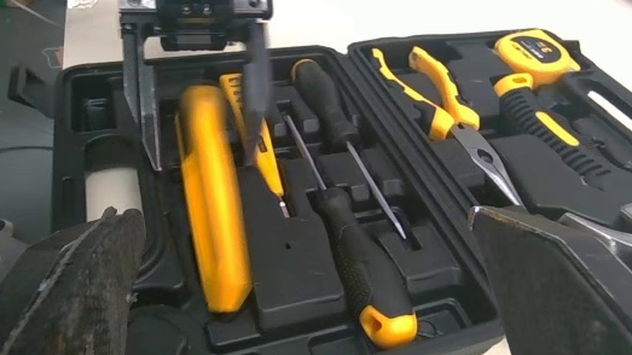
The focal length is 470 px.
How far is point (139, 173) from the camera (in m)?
0.247
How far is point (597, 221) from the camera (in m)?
0.241
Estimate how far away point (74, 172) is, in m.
0.236
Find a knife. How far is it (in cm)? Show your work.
Pixel: (210, 208)
Edge pixels: (186, 203), (239, 195)
Span in pixels = sqrt((239 - 186)**2 + (203 - 195)**2) = 54 px
Real span ~ 2.6 cm
Depth = focal length * real span / span in pixels = 470 * 2.6 / 54 = 22.6 cm
